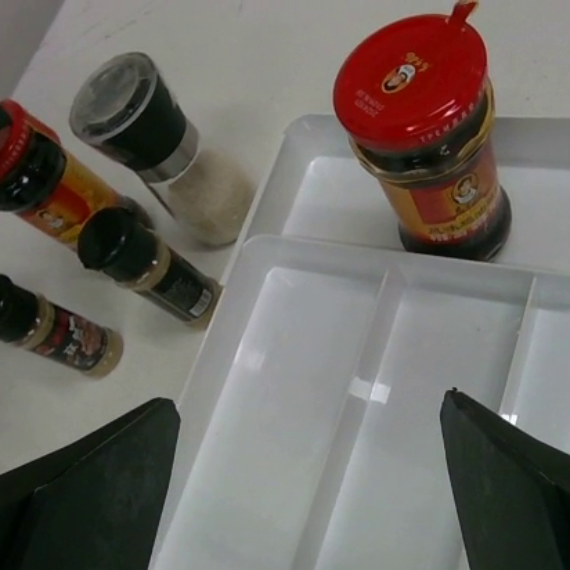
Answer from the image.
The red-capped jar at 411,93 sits 222mm from the camera.
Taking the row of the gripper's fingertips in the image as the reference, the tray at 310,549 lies below it.
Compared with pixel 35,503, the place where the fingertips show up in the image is higher.
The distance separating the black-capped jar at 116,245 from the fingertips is 210mm.
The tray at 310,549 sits 183mm from the gripper's fingertips.
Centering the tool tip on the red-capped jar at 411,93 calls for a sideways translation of 41mm to the right.
